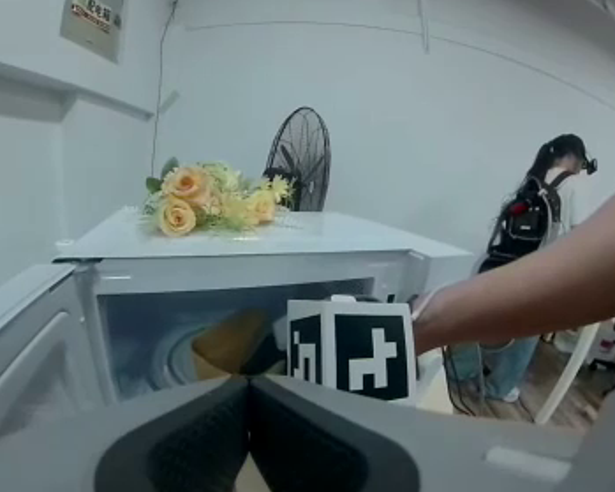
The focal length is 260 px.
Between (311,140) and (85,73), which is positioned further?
(311,140)

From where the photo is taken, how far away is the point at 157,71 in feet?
4.701

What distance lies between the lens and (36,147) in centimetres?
74.7

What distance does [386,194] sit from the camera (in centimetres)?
176.2

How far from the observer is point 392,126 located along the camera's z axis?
5.488ft

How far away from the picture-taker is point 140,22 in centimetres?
112.6

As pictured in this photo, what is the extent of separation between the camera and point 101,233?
21.4 cm

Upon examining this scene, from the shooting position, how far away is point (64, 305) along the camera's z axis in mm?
125

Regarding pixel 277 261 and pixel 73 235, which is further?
pixel 73 235

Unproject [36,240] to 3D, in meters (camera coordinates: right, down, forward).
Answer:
(-1.202, -0.028, 0.811)

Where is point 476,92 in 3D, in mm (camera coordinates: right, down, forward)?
(1231, -1053, 1652)

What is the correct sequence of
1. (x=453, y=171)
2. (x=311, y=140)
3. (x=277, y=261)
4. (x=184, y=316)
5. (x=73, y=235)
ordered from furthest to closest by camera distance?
(x=453, y=171) → (x=311, y=140) → (x=73, y=235) → (x=184, y=316) → (x=277, y=261)

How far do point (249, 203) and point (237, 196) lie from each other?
0.018 metres

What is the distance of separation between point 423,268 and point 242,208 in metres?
0.214

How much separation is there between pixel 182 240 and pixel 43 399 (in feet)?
0.545

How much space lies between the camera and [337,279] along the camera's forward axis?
0.889 ft

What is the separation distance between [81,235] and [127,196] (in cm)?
42.5

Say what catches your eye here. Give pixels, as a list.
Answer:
- container (226, 341)
